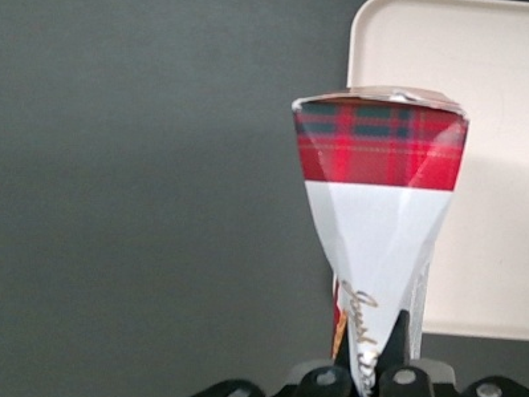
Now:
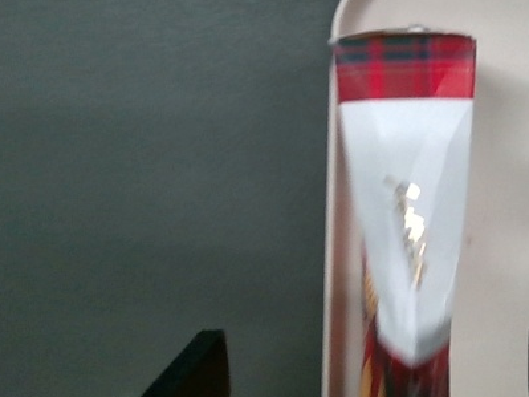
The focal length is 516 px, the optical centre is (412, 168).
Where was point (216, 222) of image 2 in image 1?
[275, 143]
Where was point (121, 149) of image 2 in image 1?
[219, 96]
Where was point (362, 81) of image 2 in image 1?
moved
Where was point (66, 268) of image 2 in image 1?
[179, 171]
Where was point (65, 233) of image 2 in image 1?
[180, 148]
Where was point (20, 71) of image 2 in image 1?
[162, 46]
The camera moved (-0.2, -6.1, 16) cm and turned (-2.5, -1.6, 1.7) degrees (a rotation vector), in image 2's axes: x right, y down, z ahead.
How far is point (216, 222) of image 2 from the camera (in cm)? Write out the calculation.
Match in image 1: (275, 143)
Lens distortion: small
Corrected for the turn = (275, 143) rotated by (2.5, 1.6, -1.7) degrees = (289, 124)
Disparity in y = 124 - 222 = -98 px
Pixels from centre = 124 - 168 = -44 px
Depth = (focal length * move down - pixels from centre * move ahead) / disparity = (516 * (-6.1) - (-44) * 16) / (-98) = (-3147.6 - (-704)) / (-98) = -2443.6 / (-98) = 24.9 cm
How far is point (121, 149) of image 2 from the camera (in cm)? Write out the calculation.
Match in image 1: (219, 96)
Lens distortion: small
Corrected for the turn = (219, 96) rotated by (2.5, 1.6, -1.7) degrees = (232, 79)
Disparity in x = 232 - 121 = 111 px
Pixels from centre = 232 - 412 = -180 px
Depth = (focal length * move right - pixels from centre * move ahead) / disparity = (516 * (-0.2) - (-180) * 16) / 111 = (-103.2 - (-2880)) / 111 = 2776.8 / 111 = 25.0 cm
